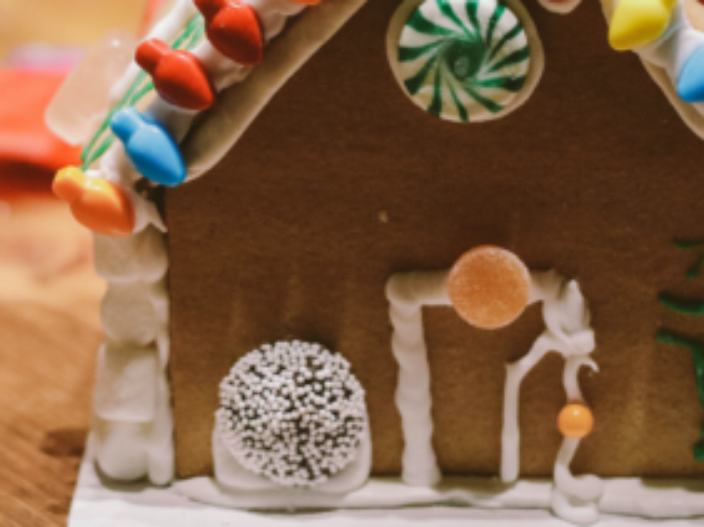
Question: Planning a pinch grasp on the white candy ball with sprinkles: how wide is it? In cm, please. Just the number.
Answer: 2.6

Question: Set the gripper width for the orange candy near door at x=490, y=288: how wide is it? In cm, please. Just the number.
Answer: 1.4

